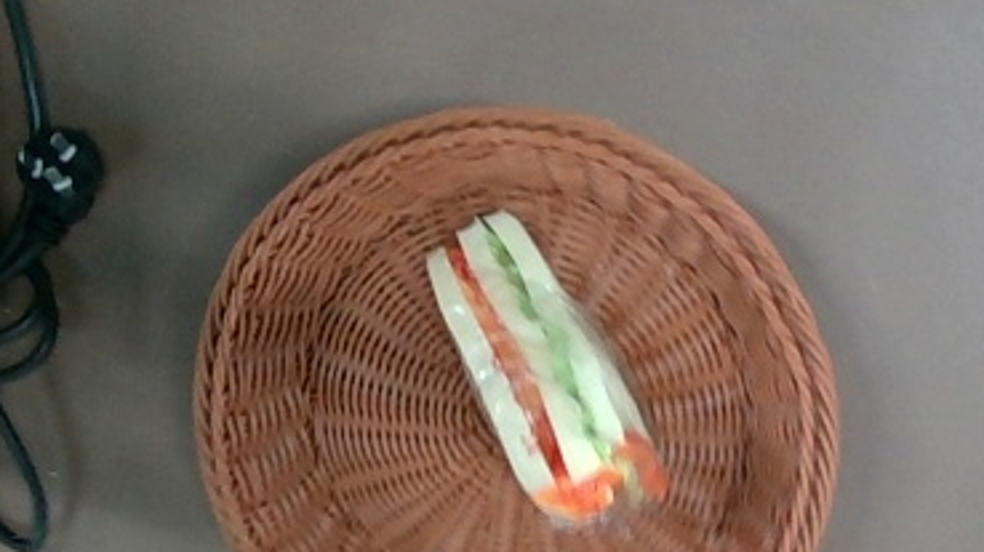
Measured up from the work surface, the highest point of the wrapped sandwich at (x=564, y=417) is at one hundred thirty-four millimetres.
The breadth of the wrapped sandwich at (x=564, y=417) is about fifty-one millimetres.
